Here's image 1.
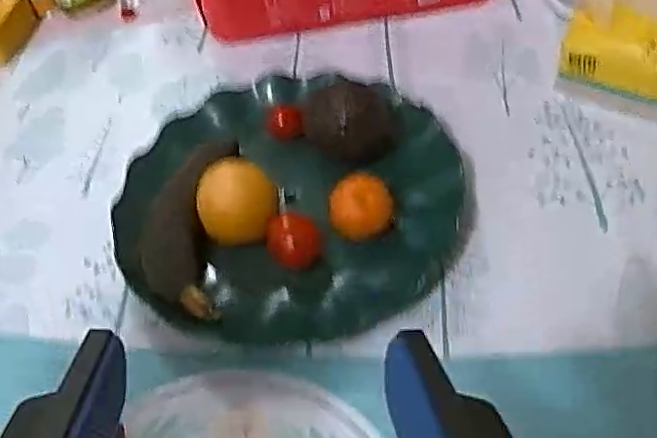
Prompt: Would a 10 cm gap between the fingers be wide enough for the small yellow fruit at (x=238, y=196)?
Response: Yes

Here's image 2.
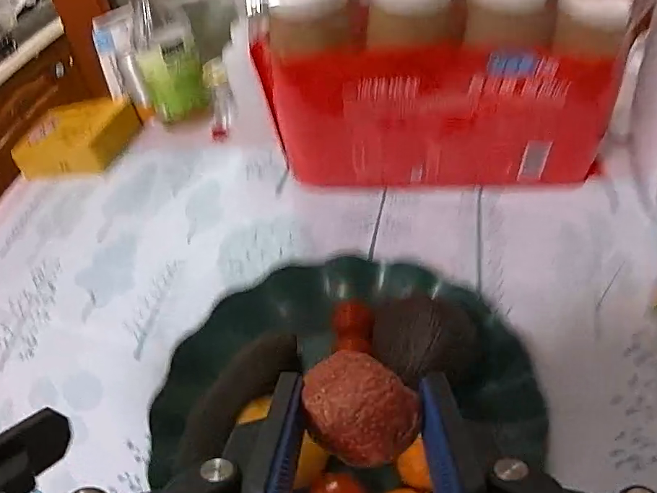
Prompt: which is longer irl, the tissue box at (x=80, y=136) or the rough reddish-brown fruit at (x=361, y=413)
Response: The tissue box

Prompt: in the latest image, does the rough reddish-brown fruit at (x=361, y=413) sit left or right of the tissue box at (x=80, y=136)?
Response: Right

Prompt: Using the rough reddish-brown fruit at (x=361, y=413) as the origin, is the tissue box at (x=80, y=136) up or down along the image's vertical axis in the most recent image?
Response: Up

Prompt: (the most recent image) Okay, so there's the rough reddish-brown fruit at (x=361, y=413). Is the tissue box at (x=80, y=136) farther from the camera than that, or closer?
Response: Farther

